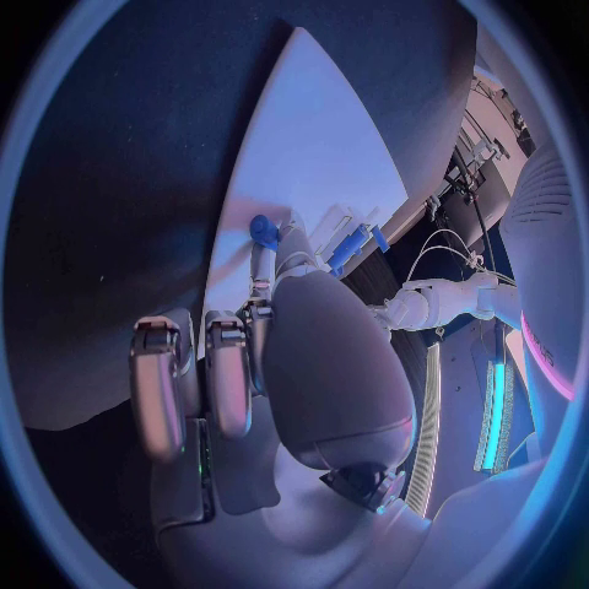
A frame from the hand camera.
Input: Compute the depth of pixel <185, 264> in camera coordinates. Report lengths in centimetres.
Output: 10.1 cm
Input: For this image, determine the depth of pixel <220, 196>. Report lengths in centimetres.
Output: 8.0 cm
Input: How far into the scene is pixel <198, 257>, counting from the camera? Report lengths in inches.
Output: 4.1 in
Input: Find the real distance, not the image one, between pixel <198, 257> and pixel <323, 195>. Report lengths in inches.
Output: 4.1 in
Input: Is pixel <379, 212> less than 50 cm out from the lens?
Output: Yes
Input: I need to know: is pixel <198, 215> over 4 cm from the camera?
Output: Yes
